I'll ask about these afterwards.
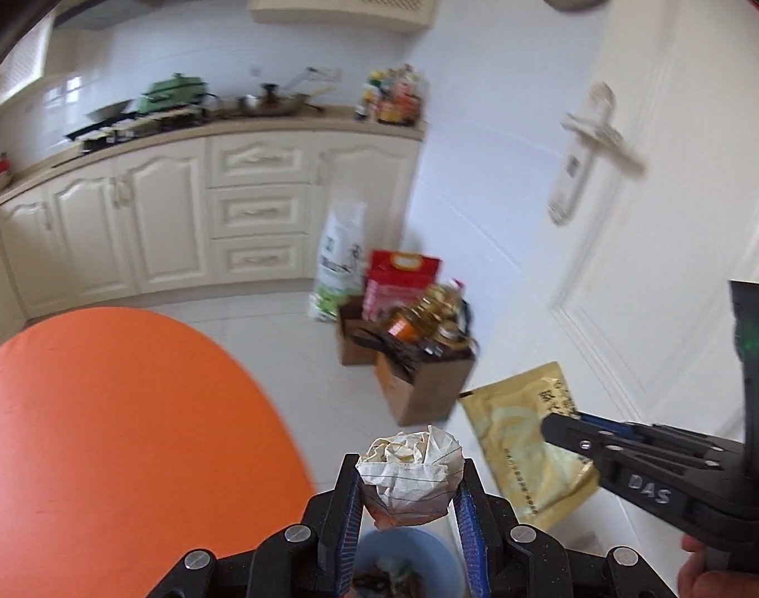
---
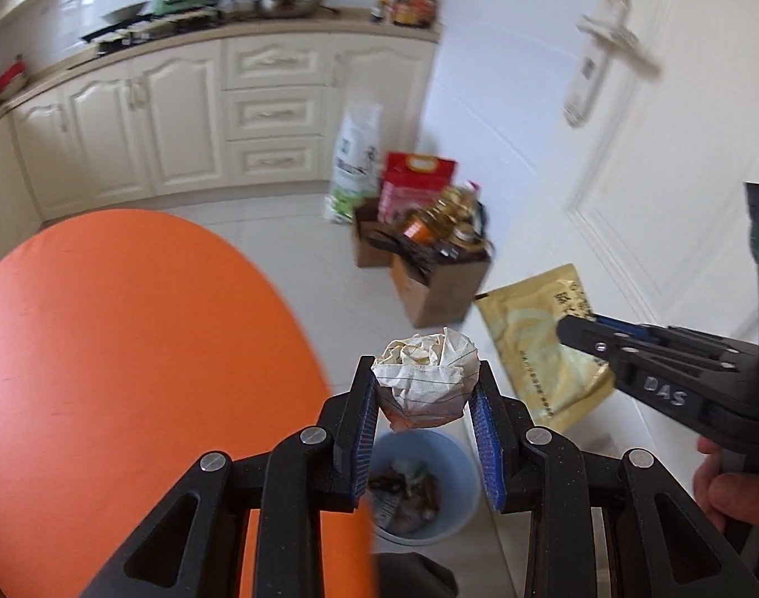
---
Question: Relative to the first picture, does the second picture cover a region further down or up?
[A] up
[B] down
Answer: [B]

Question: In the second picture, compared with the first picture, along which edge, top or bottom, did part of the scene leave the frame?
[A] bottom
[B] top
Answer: [B]

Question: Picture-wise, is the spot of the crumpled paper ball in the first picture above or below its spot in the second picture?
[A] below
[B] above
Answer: [A]

